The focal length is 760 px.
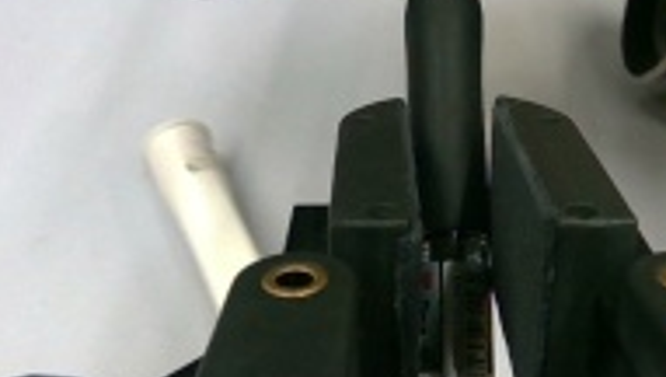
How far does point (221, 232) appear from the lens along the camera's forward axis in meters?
0.25

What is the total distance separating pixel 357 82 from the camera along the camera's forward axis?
31.5cm

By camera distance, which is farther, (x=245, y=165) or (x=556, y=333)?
(x=245, y=165)

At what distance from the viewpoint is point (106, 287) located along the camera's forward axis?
270 millimetres

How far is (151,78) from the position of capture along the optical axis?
0.33 m

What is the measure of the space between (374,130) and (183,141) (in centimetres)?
18.6

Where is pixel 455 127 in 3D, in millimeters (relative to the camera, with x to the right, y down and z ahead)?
(17, -8, 101)

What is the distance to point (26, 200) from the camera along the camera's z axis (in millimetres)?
298

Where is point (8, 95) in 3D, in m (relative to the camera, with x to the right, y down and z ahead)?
(-0.137, -0.039, 0.335)

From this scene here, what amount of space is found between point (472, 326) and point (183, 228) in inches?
7.03

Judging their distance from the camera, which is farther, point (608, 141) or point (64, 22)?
point (64, 22)

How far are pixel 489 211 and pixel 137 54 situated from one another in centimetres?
27.0

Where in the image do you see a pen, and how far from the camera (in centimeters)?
(448, 95), 10.2 centimeters

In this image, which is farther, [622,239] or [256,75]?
[256,75]

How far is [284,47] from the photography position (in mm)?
333

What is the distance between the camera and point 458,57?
4.17 inches

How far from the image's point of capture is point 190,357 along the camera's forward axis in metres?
0.25

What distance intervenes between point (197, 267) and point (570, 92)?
0.16 meters
